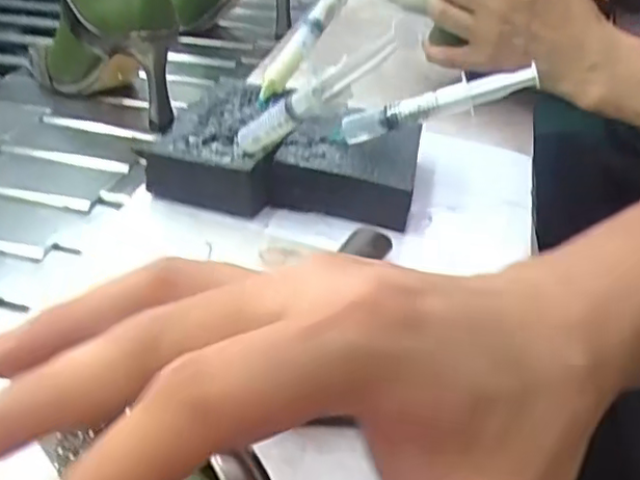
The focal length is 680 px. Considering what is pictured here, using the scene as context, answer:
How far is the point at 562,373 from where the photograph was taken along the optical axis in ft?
0.581

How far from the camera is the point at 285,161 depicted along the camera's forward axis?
412 mm

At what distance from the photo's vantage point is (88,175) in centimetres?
57.2

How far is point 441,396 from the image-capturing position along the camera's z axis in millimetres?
157

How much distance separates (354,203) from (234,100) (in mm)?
137

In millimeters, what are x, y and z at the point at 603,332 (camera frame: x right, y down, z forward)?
(81, 27, 194)

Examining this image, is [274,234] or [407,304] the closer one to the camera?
[407,304]

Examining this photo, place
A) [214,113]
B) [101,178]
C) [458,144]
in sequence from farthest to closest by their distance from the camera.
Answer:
1. [101,178]
2. [458,144]
3. [214,113]

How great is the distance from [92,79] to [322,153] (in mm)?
351

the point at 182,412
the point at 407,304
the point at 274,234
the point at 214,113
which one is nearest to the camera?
the point at 182,412

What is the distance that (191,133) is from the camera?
0.438 meters

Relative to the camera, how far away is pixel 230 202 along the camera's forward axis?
0.414 metres

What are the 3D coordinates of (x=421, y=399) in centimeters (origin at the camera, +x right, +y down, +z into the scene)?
(2.3, 3.7, 15.6)

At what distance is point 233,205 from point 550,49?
0.904 feet

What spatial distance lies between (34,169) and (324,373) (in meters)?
0.504

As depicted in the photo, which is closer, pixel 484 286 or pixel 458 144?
pixel 484 286

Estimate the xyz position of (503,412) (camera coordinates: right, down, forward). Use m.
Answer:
(0.044, 0.042, 0.164)

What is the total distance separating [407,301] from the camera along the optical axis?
0.160 meters

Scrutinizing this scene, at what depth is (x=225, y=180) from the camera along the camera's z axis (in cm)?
40.4

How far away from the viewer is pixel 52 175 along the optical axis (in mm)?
572

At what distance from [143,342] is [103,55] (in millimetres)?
528

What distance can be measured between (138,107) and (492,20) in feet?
1.178

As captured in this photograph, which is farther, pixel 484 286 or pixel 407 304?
pixel 484 286
